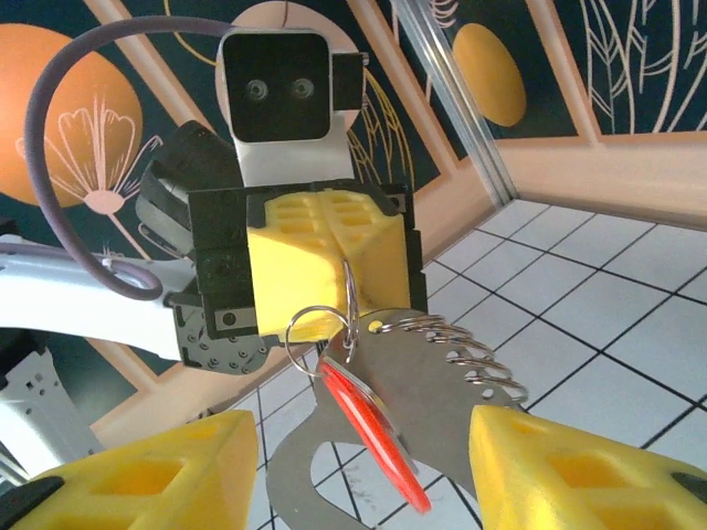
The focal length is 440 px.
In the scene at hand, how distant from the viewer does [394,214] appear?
14.3 cm

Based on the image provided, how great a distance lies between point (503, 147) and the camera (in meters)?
0.806

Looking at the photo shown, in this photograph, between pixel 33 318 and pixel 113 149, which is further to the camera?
pixel 113 149

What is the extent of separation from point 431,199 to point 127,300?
0.656m

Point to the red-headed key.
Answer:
(376, 431)

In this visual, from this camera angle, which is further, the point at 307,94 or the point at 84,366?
the point at 84,366

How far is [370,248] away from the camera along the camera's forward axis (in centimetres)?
12.3

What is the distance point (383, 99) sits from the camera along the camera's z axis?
2.578 feet

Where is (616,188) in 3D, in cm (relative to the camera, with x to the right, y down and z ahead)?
(37.6, -11.6, 61.6)

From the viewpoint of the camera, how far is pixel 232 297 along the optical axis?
191 millimetres

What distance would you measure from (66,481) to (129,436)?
89.1 cm

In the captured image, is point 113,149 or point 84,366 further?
point 84,366

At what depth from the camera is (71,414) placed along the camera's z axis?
0.434 metres

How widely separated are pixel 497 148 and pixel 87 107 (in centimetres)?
70.4

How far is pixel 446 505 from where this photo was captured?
1.319ft

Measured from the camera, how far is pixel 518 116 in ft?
2.334

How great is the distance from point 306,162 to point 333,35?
64.8 cm

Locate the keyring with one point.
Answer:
(349, 289)

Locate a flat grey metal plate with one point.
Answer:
(464, 409)

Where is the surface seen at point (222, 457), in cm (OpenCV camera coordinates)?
(-2.2, 3.2, 7.4)
